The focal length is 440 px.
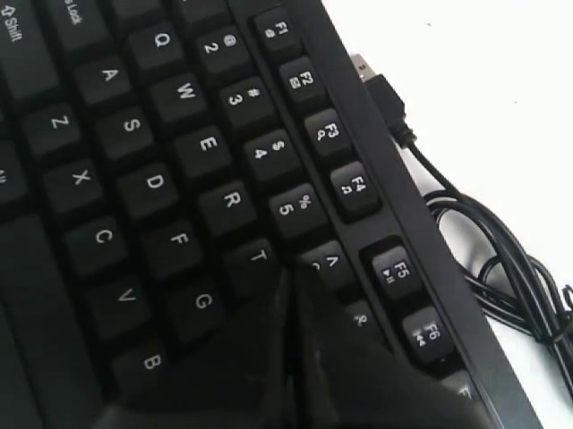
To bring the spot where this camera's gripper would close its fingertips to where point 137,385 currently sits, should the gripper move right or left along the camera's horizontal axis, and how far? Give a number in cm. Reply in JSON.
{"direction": "left", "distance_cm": 4.2}

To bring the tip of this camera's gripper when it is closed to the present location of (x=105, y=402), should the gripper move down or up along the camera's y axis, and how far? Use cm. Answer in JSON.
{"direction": "down", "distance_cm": 2.2}

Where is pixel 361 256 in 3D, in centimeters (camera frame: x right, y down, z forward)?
(2.3, 1.8, 13.5)

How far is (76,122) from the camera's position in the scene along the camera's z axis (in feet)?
0.44

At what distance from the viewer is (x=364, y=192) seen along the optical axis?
137 millimetres

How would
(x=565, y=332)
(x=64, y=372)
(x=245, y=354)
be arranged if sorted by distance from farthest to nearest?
1. (x=565, y=332)
2. (x=64, y=372)
3. (x=245, y=354)

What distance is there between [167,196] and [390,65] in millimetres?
104

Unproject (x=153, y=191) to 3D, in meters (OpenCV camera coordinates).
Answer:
(-0.040, -0.002, 0.132)

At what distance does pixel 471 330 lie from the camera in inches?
5.23

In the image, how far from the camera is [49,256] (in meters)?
0.13

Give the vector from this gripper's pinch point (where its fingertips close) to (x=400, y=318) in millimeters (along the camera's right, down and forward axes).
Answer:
(32, 2, 10)

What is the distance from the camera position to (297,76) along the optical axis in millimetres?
143

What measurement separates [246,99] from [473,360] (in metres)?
0.10

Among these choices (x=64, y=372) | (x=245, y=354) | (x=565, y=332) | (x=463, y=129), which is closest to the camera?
(x=245, y=354)

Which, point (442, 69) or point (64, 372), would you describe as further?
point (442, 69)

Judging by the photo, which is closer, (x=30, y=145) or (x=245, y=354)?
(x=245, y=354)

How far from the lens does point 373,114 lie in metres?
0.15

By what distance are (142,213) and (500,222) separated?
0.12 metres

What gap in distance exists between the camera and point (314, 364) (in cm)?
6.9

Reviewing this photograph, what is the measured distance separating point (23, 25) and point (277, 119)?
8.5 centimetres

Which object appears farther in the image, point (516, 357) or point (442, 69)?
point (442, 69)

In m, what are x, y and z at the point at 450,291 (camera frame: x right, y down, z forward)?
(0.050, 0.029, 0.135)

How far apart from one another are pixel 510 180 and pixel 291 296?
115 millimetres

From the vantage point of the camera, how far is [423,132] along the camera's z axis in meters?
0.17

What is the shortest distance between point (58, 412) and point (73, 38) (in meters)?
0.11

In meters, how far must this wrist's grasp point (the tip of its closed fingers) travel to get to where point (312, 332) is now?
0.04

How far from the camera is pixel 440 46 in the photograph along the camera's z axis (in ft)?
0.59
